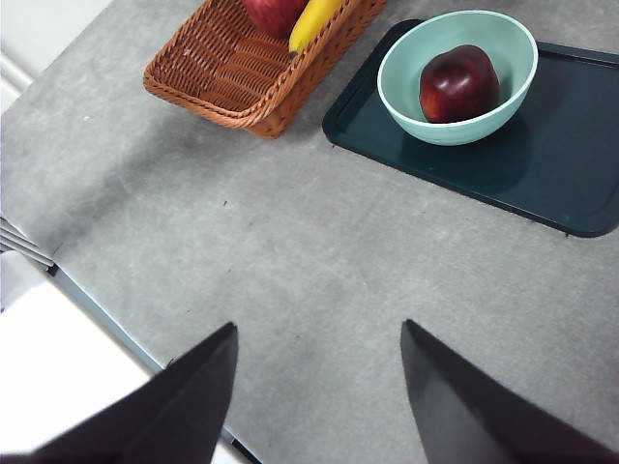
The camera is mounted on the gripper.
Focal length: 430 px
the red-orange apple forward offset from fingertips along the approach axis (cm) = 42.8
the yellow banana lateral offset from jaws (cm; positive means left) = 0.6
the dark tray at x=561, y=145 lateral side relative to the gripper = right
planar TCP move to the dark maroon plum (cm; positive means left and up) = [-11.0, 5.5]
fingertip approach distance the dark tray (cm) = 23.8
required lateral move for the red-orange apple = left
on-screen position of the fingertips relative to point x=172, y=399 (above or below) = above
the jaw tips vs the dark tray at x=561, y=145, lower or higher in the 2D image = lower
